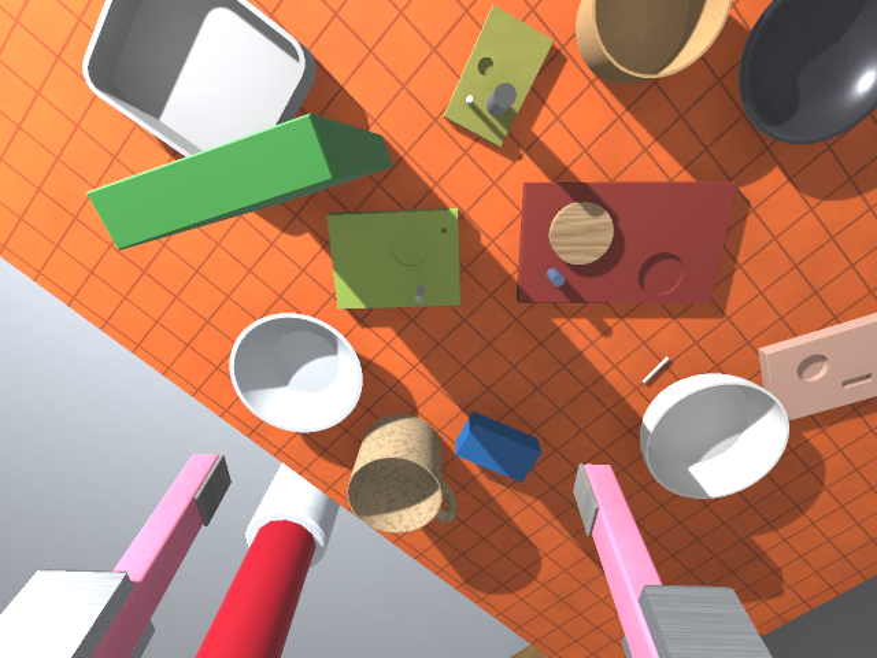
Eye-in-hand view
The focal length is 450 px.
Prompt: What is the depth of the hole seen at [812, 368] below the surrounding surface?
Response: 6 millimetres

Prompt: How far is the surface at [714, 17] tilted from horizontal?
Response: 88°

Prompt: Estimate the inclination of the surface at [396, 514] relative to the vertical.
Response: 1°

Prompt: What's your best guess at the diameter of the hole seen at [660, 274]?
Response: 39 millimetres

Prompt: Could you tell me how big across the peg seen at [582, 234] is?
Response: 51 millimetres

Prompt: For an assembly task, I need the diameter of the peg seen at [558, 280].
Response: 10 millimetres

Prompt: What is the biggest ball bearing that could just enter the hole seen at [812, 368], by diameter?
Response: 28 millimetres

